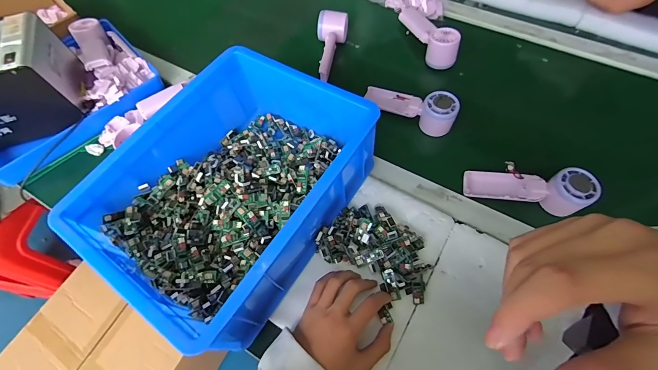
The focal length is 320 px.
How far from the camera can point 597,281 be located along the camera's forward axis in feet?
0.477

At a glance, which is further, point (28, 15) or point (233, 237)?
point (28, 15)

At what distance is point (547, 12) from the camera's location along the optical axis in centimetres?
65.0

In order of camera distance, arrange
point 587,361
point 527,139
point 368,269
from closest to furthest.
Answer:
point 587,361 → point 368,269 → point 527,139

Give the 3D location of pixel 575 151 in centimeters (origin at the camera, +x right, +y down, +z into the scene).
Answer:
(61.5, -8.4, 78.5)

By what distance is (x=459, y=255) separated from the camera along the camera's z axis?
43.5cm

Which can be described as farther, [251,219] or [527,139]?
[527,139]

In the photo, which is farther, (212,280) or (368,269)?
(368,269)

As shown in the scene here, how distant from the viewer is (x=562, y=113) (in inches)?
29.10

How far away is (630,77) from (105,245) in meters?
0.920

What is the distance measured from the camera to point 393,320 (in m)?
0.396

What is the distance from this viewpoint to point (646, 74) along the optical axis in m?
0.579

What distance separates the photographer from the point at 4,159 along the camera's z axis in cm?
55.1

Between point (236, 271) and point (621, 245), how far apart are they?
1.174 ft

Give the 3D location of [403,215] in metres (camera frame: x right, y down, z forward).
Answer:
(0.109, 0.044, 0.465)

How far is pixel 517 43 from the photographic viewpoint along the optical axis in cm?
65.4

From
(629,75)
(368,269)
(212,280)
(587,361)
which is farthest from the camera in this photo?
(629,75)

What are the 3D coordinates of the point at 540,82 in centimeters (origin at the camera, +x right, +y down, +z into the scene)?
(47.9, -23.2, 71.2)

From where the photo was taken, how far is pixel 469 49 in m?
0.725

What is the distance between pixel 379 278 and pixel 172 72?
1.844 feet

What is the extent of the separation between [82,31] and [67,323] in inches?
27.71

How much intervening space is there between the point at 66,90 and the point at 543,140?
3.351ft

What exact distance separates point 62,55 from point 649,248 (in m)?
0.756
